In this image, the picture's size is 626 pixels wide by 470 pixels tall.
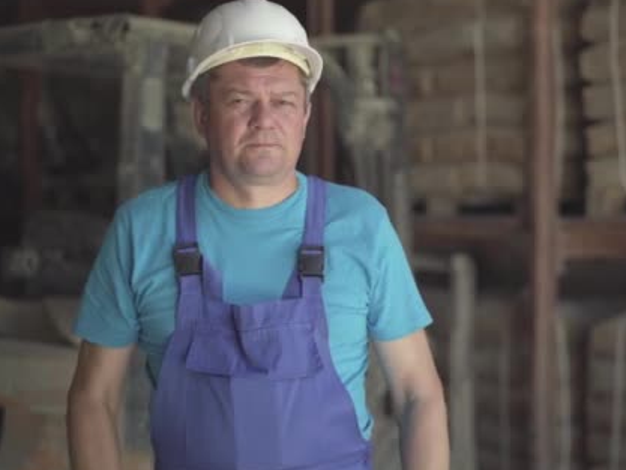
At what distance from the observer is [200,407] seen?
217 cm

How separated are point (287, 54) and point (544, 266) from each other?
302 cm

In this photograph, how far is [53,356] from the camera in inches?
133

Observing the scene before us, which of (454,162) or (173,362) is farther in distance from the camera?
(454,162)

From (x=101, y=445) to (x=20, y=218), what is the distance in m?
6.82

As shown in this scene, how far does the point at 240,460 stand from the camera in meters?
2.13

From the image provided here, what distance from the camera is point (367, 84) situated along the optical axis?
491 centimetres

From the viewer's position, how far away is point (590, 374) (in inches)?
195

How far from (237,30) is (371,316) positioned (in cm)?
73

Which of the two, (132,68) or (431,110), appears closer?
(132,68)

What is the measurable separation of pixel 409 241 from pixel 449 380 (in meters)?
0.75

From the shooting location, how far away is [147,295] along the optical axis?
225cm

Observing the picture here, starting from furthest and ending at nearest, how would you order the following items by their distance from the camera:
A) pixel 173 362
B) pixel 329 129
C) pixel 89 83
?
1. pixel 89 83
2. pixel 329 129
3. pixel 173 362

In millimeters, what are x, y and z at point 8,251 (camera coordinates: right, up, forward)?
(-1373, -75, 4483)

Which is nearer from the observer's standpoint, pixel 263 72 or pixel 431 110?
pixel 263 72

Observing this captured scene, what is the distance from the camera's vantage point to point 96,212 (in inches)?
240

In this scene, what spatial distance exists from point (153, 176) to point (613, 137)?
2372mm

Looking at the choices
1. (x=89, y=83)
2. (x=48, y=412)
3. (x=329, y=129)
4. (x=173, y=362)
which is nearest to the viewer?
(x=173, y=362)

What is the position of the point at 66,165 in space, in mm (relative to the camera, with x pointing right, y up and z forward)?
(-1774, 498, 7157)

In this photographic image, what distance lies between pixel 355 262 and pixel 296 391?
13.0 inches

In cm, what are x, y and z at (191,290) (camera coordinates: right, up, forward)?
(-27, -12, 219)

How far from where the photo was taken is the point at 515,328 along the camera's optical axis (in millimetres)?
5257

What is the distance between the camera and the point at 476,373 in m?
5.43
